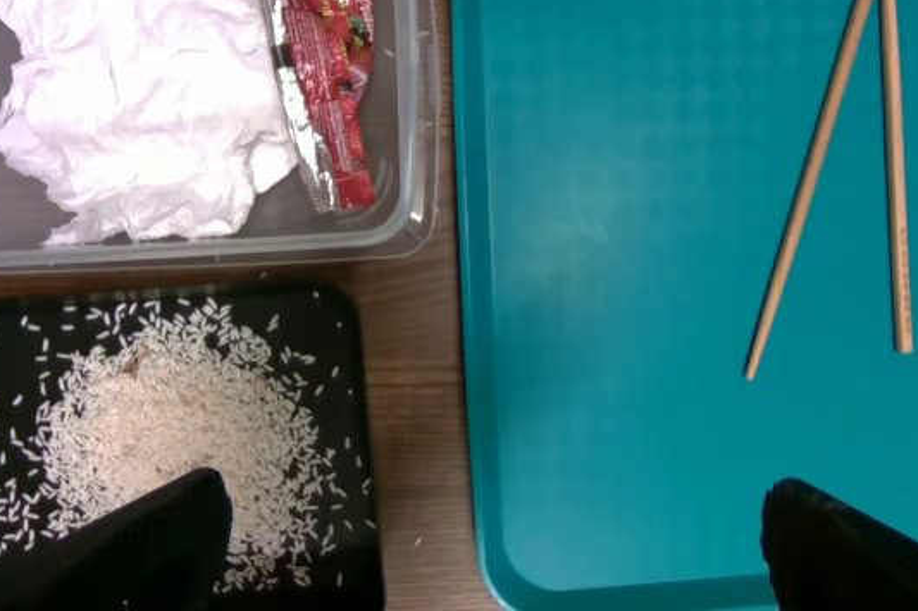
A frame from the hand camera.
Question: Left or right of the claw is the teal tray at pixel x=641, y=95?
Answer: right

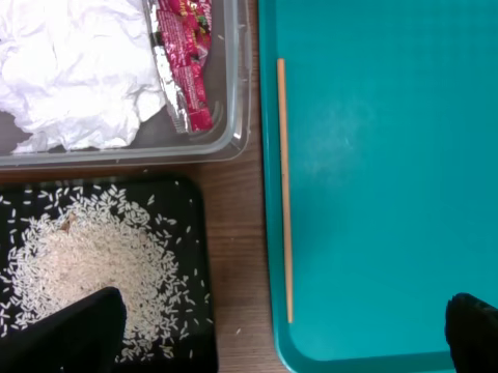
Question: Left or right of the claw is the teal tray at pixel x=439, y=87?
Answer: right

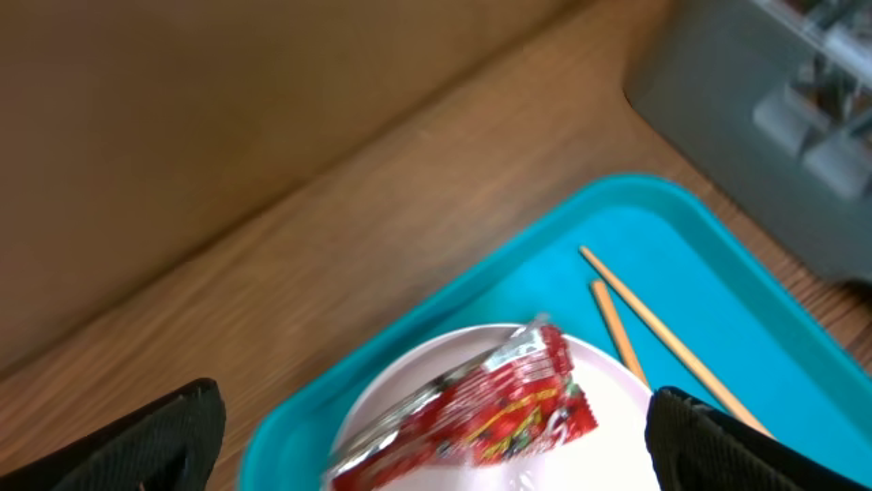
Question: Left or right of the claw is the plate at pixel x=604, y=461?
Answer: right

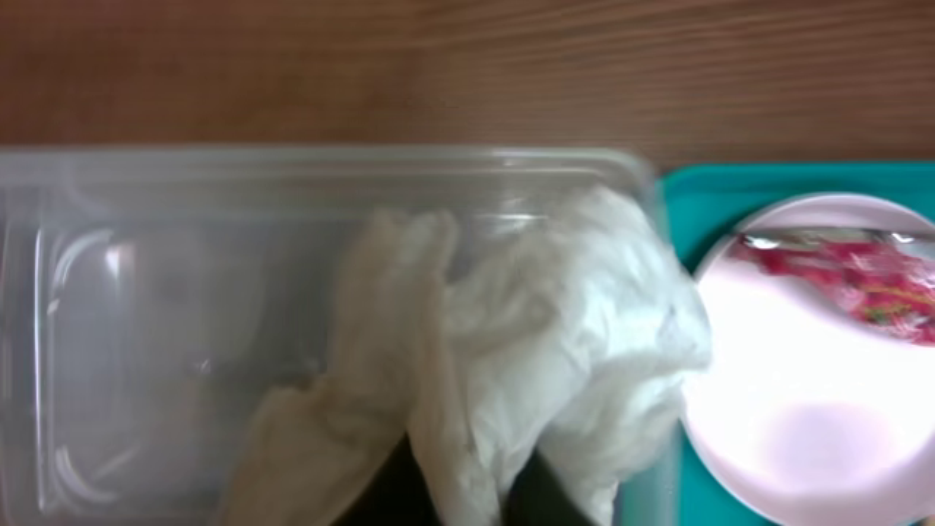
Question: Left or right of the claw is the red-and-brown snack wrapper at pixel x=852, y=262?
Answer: right

